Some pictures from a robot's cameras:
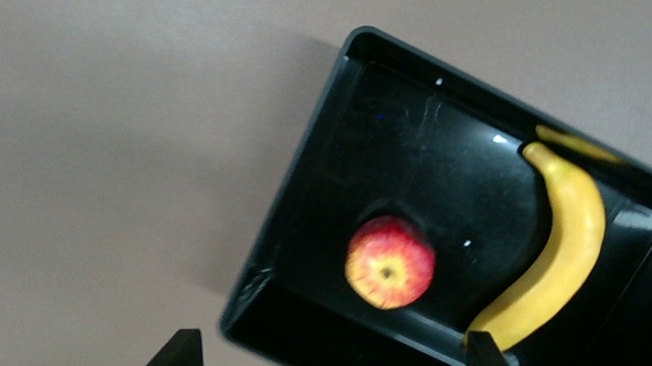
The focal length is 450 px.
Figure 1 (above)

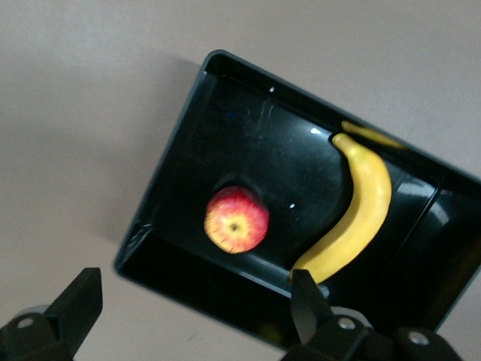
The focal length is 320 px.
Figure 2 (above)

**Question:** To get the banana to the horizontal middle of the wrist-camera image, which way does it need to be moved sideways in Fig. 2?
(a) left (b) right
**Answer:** (a) left

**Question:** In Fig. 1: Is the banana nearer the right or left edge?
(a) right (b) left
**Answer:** (a) right

